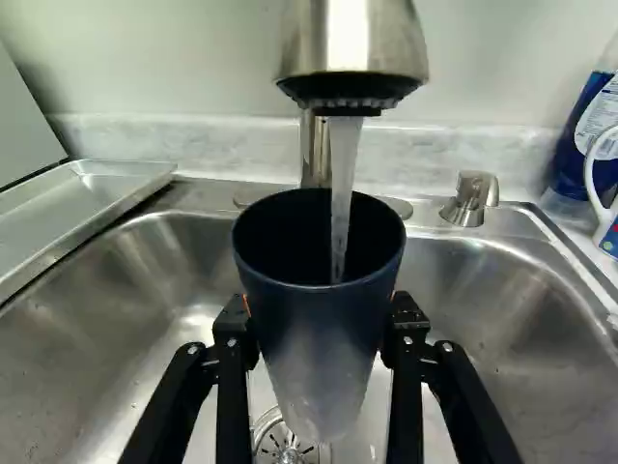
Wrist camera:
Pixel 433,308 closer than pixel 185,155?
1. Yes
2. No
1. Yes
Pixel 452,414 closer than pixel 490,289?
1. No
2. Yes
2. Yes
Pixel 178,279 closer than pixel 374,419?
1. No
2. Yes
1. No
Say whether pixel 186,93 is located less than 9 in from the camera that shot this.
1. Yes
2. No
2. No
Estimate the true distance between pixel 178,279 and pixel 490,289.
1. 17.7 in
2. 4.0 in
3. 8.4 in
4. 1.9 in
1. 17.7 in
What's the as-the-crow-flies distance from pixel 374,419 to pixel 452,414?
1. 5.3 in
2. 14.7 in
3. 10.5 in
4. 7.4 in
3. 10.5 in
